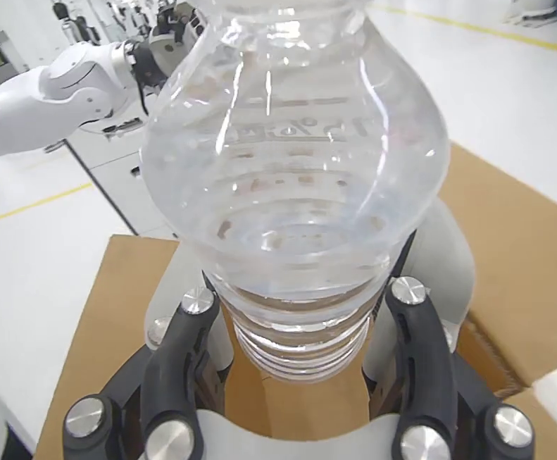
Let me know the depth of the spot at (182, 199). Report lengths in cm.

Roughly 8.3 cm.

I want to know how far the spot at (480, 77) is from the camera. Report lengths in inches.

Roughly 83.5 in.

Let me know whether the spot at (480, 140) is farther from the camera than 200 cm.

Nope.

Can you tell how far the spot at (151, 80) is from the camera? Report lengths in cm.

Roughly 50.2 cm.

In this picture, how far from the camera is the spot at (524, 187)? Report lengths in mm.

Roughly 307 mm.

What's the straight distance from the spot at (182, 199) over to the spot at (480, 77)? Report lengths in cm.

Roughly 264.0 cm.

